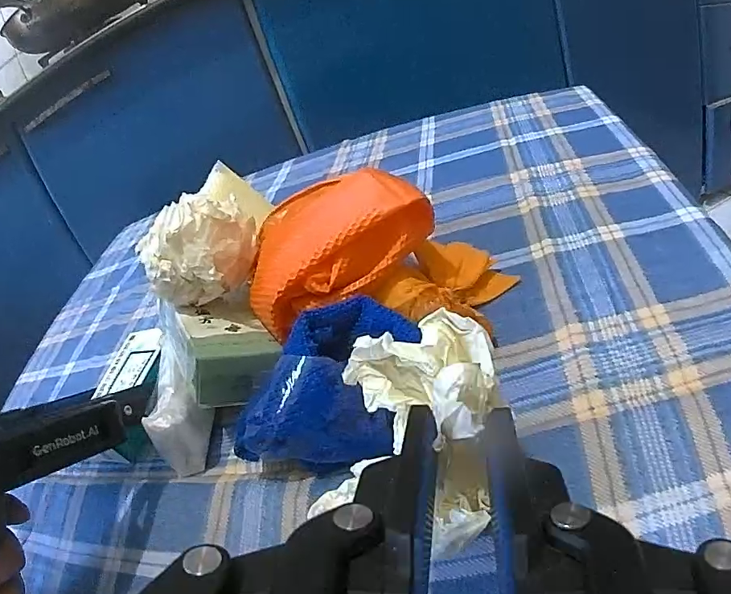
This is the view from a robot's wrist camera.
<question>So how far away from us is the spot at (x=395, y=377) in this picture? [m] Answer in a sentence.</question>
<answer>Along the camera's viewing axis, the spot at (x=395, y=377) is 0.14 meters out.</answer>
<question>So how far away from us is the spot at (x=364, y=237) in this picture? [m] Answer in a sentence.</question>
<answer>Along the camera's viewing axis, the spot at (x=364, y=237) is 0.20 meters out.</answer>
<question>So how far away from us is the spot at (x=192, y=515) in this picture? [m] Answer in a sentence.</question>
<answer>Along the camera's viewing axis, the spot at (x=192, y=515) is 0.20 meters out.</answer>
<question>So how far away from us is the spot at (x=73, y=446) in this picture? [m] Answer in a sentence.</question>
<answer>Along the camera's viewing axis, the spot at (x=73, y=446) is 0.18 meters out.</answer>
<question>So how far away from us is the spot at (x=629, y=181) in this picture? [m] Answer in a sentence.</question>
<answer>Along the camera's viewing axis, the spot at (x=629, y=181) is 0.26 meters out.</answer>
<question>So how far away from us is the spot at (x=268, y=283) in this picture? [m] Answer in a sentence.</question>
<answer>Along the camera's viewing axis, the spot at (x=268, y=283) is 0.21 meters out.</answer>
